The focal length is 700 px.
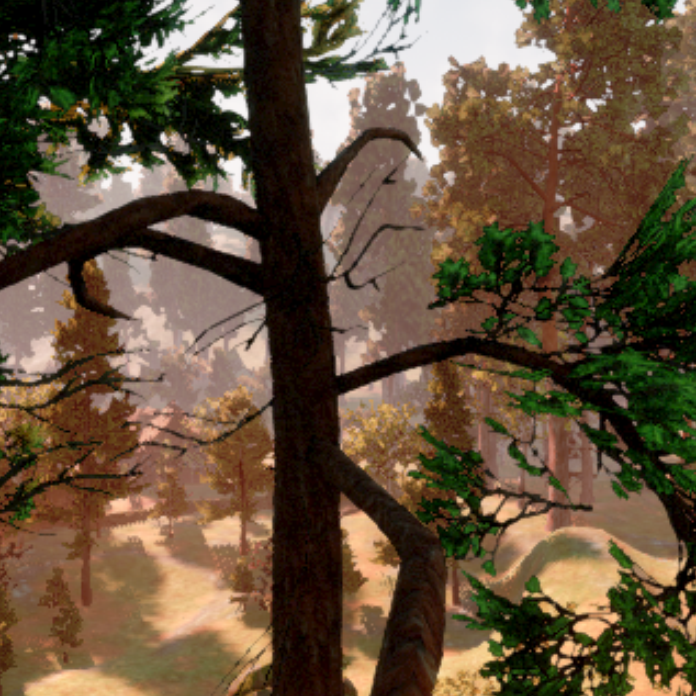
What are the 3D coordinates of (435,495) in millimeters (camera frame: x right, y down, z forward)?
(5599, 9518, 47500)

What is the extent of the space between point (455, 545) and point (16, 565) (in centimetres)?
5815

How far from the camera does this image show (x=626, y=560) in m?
3.96

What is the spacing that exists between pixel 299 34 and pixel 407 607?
348 cm

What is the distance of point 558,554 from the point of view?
41687mm

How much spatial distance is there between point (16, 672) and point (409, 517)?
4565 cm

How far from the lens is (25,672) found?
130 ft

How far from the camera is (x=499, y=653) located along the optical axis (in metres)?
5.65

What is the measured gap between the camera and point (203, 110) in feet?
53.2

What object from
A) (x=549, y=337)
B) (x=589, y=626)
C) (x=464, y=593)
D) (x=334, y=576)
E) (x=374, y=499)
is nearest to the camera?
(x=374, y=499)

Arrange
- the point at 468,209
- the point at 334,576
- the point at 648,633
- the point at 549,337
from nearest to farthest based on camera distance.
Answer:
the point at 648,633 < the point at 334,576 < the point at 549,337 < the point at 468,209

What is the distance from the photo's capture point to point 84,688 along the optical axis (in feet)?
118

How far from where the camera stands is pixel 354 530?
198ft

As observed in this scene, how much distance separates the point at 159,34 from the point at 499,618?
8.48 metres

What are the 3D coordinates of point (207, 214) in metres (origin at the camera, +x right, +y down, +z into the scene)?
(-0.72, -0.69, 3.49)

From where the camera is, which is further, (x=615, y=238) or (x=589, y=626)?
(x=615, y=238)

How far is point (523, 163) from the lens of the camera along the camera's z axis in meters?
67.7

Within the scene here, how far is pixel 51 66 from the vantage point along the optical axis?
431 centimetres

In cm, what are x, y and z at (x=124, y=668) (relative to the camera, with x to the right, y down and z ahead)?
(-1275, 1788, 3990)

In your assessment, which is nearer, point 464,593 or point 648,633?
point 648,633

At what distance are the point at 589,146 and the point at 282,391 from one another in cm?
6105

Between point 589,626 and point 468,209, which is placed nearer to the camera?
point 589,626

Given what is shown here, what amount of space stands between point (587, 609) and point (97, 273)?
36.3 m
